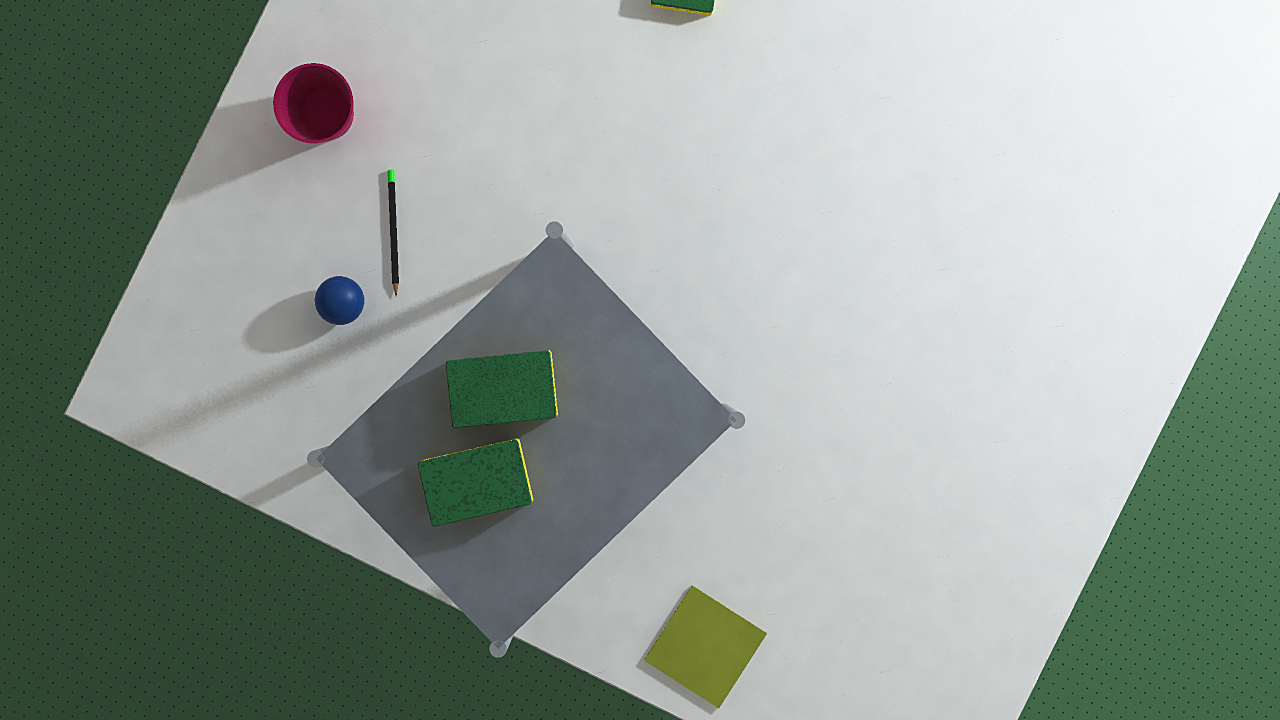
the ball located at (339, 300) camera range (feet)	6.9
the cup located at (314, 103) camera depth (feet)	7.0
more distant: the pencil located at (393, 229) or the spot at pixel (197, 637)	spot at pixel (197, 637)
larger camera distance the spot at pixel (664, 666) or the sponge located at (475, 482)	spot at pixel (664, 666)
